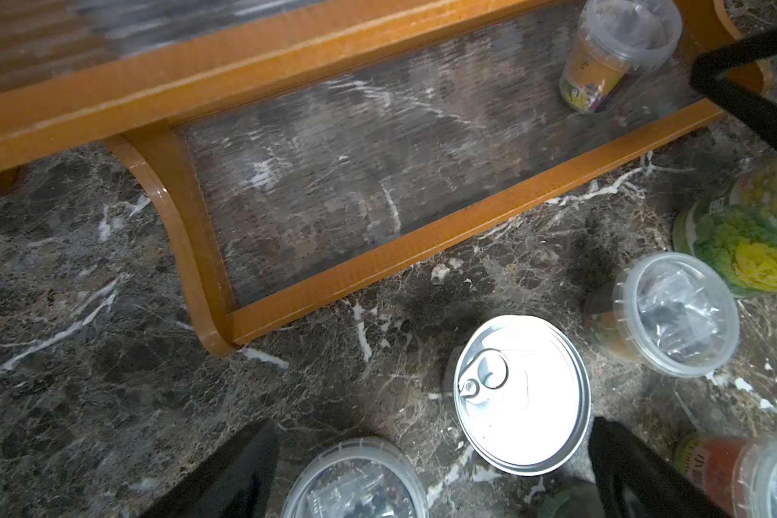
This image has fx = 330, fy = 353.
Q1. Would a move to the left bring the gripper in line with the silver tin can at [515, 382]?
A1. no

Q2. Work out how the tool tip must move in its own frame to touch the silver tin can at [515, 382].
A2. 1.7 inches right / 2.0 inches down / 2.6 inches forward

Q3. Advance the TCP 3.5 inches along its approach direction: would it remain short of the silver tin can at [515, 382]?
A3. no

